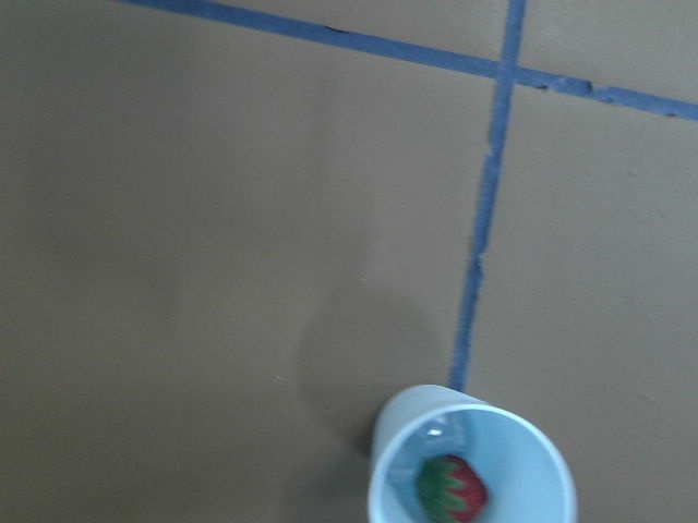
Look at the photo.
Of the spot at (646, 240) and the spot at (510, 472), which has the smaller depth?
the spot at (510, 472)
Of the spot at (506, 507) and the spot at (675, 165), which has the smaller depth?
the spot at (506, 507)
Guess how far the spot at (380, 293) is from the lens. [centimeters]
about 27.9 centimetres
